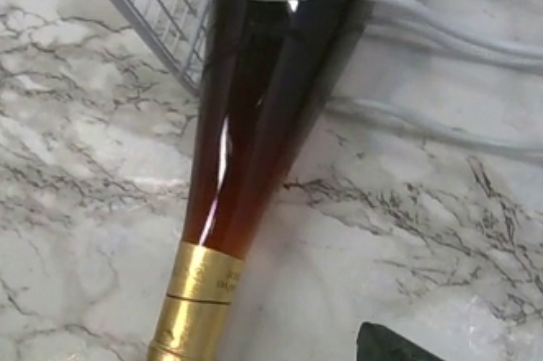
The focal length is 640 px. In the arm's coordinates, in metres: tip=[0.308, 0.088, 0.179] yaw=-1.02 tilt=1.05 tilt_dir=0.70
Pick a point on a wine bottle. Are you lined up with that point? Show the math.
Wine bottle: pixel (275, 54)
Spot straight below the gripper: (270, 353)
Gap right in the image ≈ 0.016 m
Gap up in the image ≈ 0.116 m
Image right, in the arm's axes = (cos(yaw), sin(yaw)) = (cos(-1.02), sin(-1.02)) = (0.523, -0.852)
Image up, in the arm's axes = (-sin(yaw), cos(yaw)) = (0.852, 0.523)
Move = gap right · image right + gap up · image up = 0.016 · (0.523, -0.852) + 0.116 · (0.852, 0.523) = (0.107, 0.047) m
Target = tip + move = (0.308, 0.088) + (0.107, 0.047) = (0.415, 0.135) m
Length of the move = √(0.107² + 0.047²) = 0.117 m
Lined up (within 0.02 m)? 0.117 ≥ 0.02, so no
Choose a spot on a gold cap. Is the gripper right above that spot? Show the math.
Gold cap: pixel (203, 283)
Spot straight below the gripper: (270, 353)
Gap right in the image ≈ -0.020 m
Gap up in the image ≈ 0.028 m
Image right, in the arm's axes = (cos(yaw), sin(yaw)) = (cos(-1.02), sin(-1.02)) = (0.523, -0.852)
Image up, in the arm's axes = (-sin(yaw), cos(yaw)) = (0.852, 0.523)
Move = gap right · image right + gap up · image up = -0.020 · (0.523, -0.852) + 0.028 · (0.852, 0.523) = (0.013, 0.032) m
Target = tip + move = (0.308, 0.088) + (0.013, 0.032) = (0.321, 0.120) m
Length of the move = √(0.013² + 0.032²) = 0.035 m
Lined up (within 0.02 m)? 0.035 ≥ 0.02, so no
